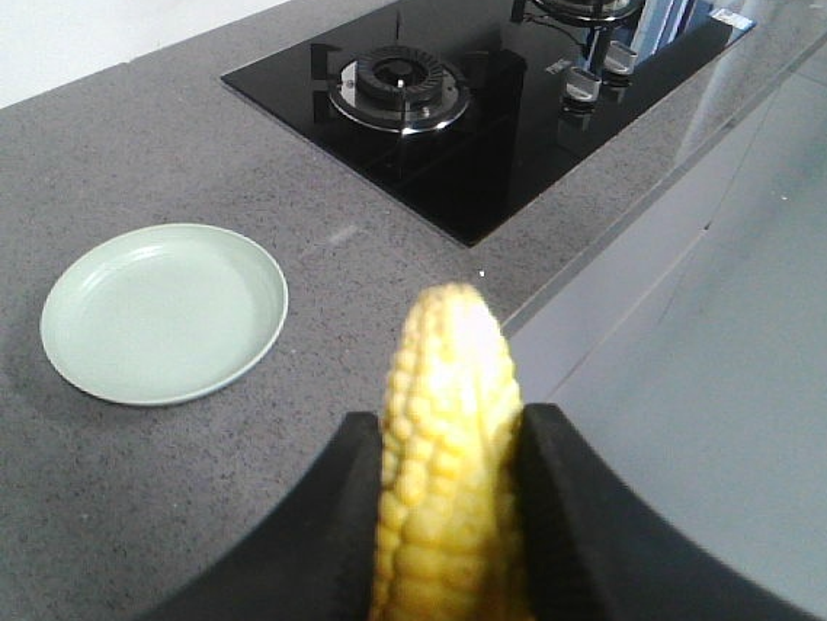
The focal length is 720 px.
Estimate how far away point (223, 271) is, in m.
0.658
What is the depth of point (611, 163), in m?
0.835
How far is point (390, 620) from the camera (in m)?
0.108
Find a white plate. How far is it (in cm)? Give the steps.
Pixel: (166, 313)
Opposite edges: (42, 314), (285, 314)
Size in pixels = 285 − 42 = 243 px
True size ≈ 19.2 cm
Depth = focal length × true size / size in pixels = 720 × 19.2 / 243 = 56.9 cm
